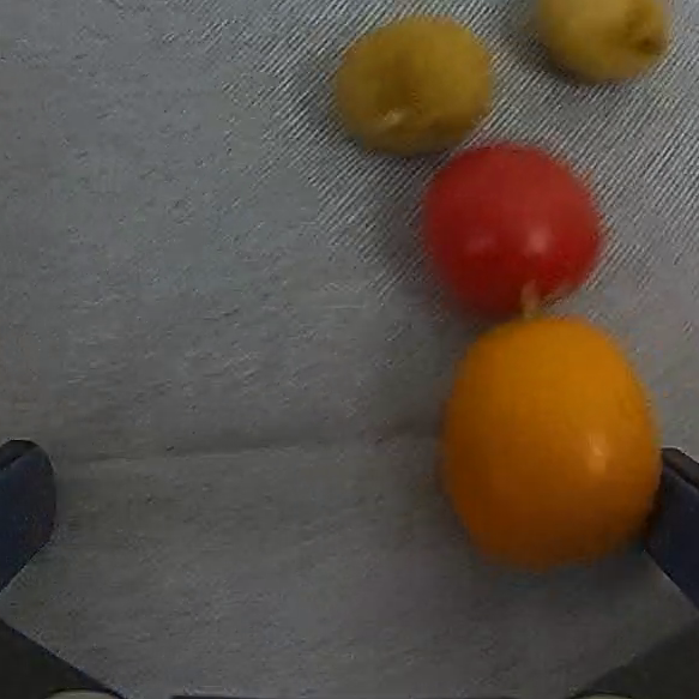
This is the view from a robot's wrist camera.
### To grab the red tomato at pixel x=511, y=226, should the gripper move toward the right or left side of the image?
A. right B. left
A

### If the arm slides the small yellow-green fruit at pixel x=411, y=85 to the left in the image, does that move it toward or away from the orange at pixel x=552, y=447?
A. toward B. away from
B

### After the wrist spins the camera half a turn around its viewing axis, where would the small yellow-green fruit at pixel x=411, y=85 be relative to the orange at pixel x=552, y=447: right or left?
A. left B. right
B

